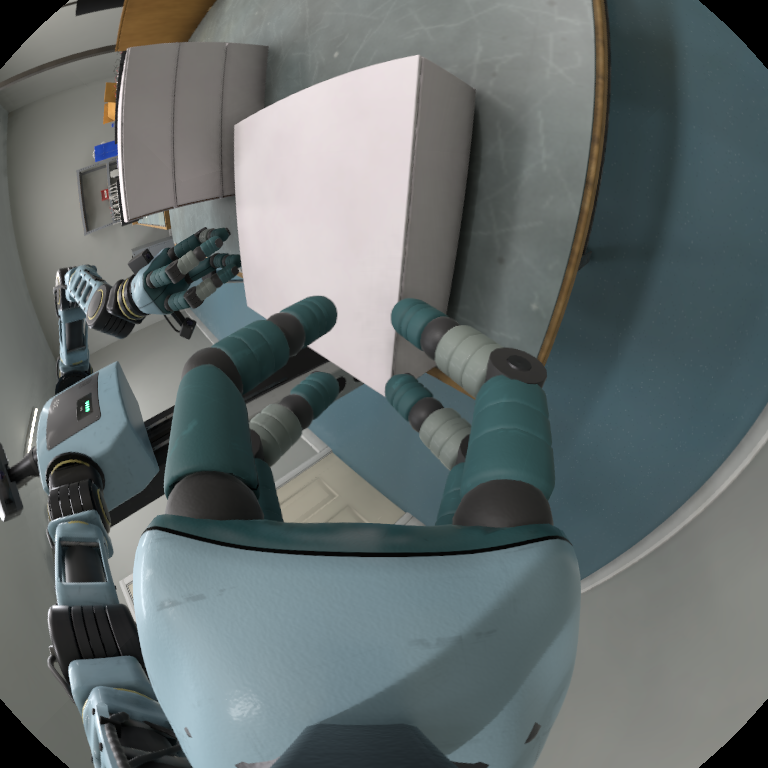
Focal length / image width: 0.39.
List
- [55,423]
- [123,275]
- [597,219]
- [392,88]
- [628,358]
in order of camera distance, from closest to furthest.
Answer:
[392,88] → [55,423] → [597,219] → [628,358] → [123,275]

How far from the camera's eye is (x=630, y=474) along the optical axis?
76.8 cm

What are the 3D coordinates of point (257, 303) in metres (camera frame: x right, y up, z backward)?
(-0.119, 0.076, -0.257)

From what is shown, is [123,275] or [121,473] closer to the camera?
[121,473]

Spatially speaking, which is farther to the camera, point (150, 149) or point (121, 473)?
point (121, 473)

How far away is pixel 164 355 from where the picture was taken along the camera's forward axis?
10.925 feet

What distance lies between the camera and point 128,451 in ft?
1.25

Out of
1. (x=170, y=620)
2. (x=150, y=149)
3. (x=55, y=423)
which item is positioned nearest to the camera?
(x=170, y=620)

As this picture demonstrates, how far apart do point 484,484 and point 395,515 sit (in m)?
2.10

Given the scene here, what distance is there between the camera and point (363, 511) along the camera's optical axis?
196.0 centimetres

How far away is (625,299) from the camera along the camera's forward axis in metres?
0.61

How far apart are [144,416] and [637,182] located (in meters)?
3.84

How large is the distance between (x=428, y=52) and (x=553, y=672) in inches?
9.66

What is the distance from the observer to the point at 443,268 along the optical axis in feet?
0.51

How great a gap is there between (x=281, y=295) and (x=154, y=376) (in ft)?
12.81

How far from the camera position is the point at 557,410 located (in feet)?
2.99

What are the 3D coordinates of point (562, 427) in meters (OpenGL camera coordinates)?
(0.630, -0.153, -0.919)

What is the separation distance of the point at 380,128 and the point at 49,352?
584.3cm

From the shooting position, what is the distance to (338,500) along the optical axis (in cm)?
201.6

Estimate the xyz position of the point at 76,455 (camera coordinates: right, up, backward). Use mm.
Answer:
(-494, -115, -287)

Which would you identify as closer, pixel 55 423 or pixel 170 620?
pixel 170 620

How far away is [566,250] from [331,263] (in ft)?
0.42

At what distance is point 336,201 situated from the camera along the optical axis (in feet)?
0.45
